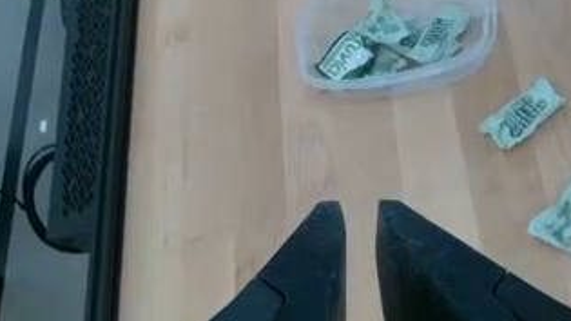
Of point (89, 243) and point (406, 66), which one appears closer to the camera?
point (406, 66)

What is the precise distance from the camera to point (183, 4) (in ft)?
1.922

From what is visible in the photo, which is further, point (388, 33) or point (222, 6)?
point (222, 6)

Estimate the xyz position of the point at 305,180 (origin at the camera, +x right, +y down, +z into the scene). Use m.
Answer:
(0.016, 0.015, 0.468)

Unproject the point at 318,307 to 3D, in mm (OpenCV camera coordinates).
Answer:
(4, 17, 68)

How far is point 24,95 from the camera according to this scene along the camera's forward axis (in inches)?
77.23

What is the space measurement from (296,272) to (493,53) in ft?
1.307

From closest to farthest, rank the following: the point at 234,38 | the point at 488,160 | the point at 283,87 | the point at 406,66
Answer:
the point at 488,160, the point at 406,66, the point at 283,87, the point at 234,38

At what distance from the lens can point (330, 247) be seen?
85 mm

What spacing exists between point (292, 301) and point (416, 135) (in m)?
0.385

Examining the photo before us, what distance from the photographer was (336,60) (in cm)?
47.1

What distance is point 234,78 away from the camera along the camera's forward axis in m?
0.530

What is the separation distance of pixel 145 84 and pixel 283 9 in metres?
0.155

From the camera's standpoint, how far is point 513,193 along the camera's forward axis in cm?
39.7

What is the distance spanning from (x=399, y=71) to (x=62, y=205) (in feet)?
2.275

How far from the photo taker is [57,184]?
985 millimetres

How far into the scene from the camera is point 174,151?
53.4 cm
